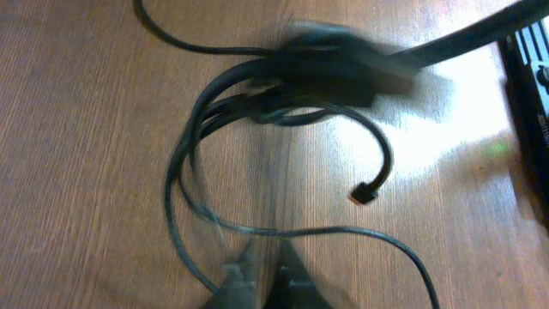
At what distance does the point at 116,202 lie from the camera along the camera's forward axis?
0.258m

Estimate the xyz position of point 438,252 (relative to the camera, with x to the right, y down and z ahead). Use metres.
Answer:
(0.175, 0.104, 0.294)

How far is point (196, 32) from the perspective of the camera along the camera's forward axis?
0.329 m

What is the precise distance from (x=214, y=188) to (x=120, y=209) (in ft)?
0.288

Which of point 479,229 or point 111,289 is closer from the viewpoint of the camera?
point 111,289

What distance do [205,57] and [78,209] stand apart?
20.2 cm

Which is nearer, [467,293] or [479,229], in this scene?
[467,293]

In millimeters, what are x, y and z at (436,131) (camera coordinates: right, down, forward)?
(198, -29, 340)

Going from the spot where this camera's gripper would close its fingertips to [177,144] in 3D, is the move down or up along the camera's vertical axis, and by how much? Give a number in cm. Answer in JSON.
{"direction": "up", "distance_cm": 4.4}

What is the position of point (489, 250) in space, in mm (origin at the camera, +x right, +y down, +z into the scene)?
(237, 105, 305)

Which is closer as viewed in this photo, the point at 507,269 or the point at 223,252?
the point at 223,252

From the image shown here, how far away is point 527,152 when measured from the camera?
354mm

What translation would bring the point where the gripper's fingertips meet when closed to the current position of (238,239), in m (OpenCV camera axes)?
(-0.034, 0.047, 0.171)

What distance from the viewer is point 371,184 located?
0.305m

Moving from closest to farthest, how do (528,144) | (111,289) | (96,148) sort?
(111,289) < (96,148) < (528,144)

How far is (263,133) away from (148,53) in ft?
0.517

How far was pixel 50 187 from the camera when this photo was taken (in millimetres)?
253

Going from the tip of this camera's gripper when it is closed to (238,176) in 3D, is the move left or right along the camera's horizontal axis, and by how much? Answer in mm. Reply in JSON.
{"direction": "left", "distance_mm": 37}

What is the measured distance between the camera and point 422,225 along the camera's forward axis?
30.0cm

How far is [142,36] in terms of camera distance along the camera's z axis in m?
0.316

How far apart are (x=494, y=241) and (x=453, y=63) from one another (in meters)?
0.233

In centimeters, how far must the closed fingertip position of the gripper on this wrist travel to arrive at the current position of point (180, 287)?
19.2

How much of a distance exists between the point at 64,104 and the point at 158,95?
90 mm

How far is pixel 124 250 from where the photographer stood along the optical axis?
0.813 ft

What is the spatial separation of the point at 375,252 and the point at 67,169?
31.1 cm

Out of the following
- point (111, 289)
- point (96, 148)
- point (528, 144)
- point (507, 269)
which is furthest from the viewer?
point (528, 144)

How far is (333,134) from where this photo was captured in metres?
0.316
